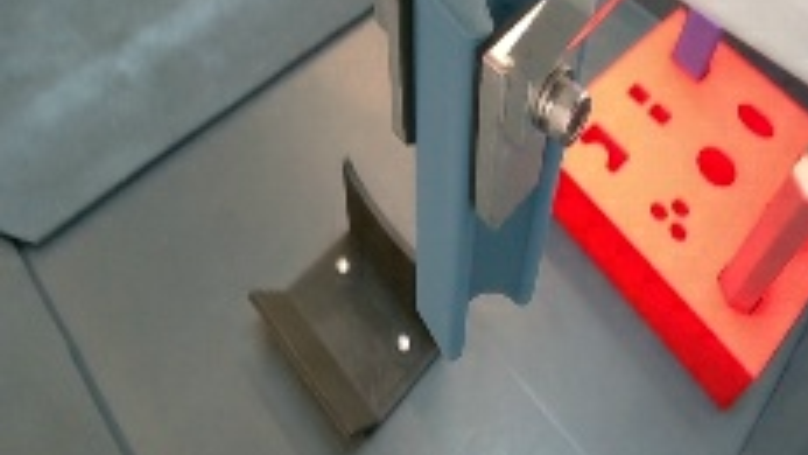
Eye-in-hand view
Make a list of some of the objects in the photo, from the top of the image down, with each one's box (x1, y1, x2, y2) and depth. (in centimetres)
purple peg: [672, 10, 724, 80], 51.4 cm
black plastic bracket: [248, 161, 437, 438], 44.6 cm

